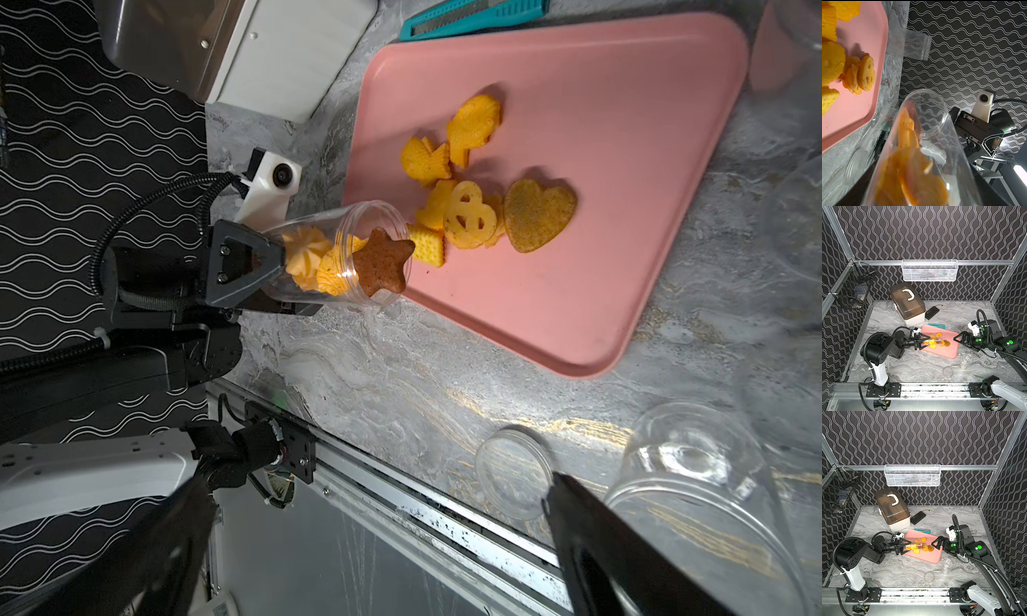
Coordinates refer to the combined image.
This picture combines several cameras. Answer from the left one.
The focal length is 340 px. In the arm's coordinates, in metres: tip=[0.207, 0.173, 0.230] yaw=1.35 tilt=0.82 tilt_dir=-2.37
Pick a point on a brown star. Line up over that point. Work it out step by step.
Brown star: pixel (383, 262)
Where the gripper would land: (580, 363)
Gap right in the picture ≈ -0.091 m
Gap up in the picture ≈ 0.068 m
Picture right, in the arm's axes = (cos(yaw), sin(yaw)) = (cos(1.35), sin(1.35)) = (0.219, 0.976)
Picture up, in the arm's axes = (-sin(yaw), cos(yaw)) = (-0.976, 0.219)
Move = gap right × picture right + gap up × picture up = -0.091 × (0.219, 0.976) + 0.068 × (-0.976, 0.219) = (-0.086, -0.074) m
Target = tip + move = (0.207, 0.173) + (-0.086, -0.074) = (0.121, 0.099) m
Length of the move = √((-0.086)² + (-0.074)²) = 0.113 m
Lined up already (within 0.02 m)? 0.113 ≥ 0.02, so no
